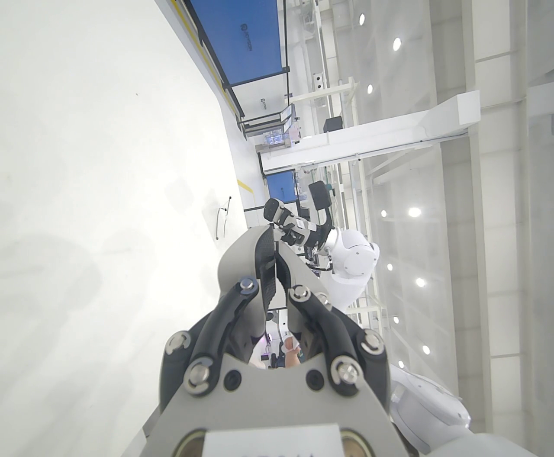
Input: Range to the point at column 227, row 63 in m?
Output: 2.2m
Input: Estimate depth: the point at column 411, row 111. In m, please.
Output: 3.0m
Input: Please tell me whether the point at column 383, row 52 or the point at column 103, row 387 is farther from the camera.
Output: the point at column 383, row 52
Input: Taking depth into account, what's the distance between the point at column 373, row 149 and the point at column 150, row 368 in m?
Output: 3.6m
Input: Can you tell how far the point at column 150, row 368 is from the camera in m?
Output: 0.2m
